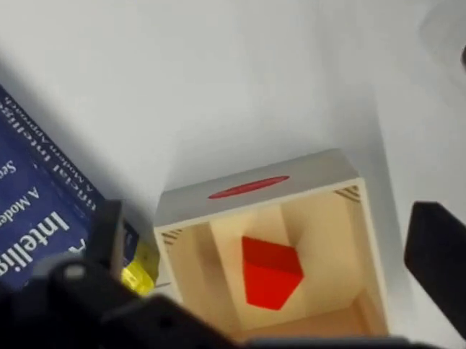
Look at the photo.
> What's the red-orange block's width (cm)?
4.2 cm
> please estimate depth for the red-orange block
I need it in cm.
37.4 cm
